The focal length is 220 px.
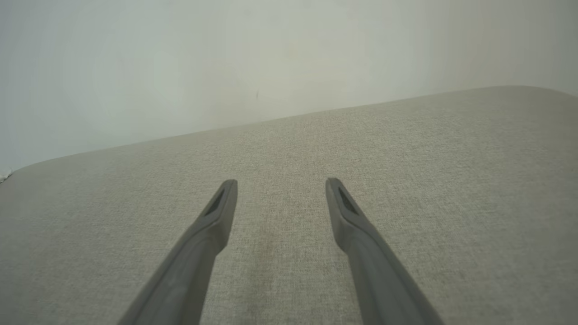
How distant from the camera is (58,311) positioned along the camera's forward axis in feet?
0.463

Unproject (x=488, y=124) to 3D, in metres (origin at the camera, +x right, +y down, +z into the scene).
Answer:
(0.207, -0.057, 0.224)

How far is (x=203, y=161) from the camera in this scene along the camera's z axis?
265mm

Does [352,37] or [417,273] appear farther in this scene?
[352,37]

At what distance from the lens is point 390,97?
48.1 centimetres

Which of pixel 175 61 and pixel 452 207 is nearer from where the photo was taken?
pixel 452 207

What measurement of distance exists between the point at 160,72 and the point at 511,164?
0.601 meters

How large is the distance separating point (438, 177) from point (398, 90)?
37.1 centimetres

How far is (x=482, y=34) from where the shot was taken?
40.3 cm

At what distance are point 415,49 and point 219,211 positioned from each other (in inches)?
20.10

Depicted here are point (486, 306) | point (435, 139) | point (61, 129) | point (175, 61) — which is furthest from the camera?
point (61, 129)

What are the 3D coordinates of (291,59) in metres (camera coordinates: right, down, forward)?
(0.005, -0.246, 0.454)

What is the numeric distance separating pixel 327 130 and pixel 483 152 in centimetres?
15.3

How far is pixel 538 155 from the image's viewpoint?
0.175m

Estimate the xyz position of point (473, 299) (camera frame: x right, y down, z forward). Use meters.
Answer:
(0.093, 0.060, 0.107)

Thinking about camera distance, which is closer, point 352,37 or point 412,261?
point 412,261

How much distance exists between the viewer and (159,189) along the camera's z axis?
0.756 feet

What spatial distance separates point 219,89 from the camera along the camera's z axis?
0.498 metres

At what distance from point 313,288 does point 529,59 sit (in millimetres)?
631

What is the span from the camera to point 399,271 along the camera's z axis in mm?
65

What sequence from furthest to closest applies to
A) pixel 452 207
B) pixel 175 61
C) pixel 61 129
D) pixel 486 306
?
pixel 61 129 > pixel 175 61 > pixel 452 207 > pixel 486 306

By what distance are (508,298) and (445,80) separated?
48.8cm

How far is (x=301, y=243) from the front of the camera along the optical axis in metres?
0.149
